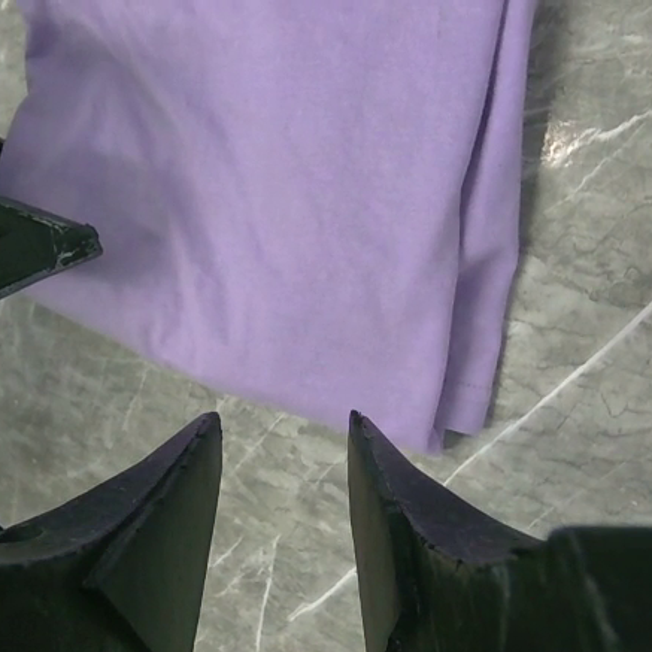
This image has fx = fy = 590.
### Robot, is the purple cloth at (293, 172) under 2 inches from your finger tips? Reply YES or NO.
NO

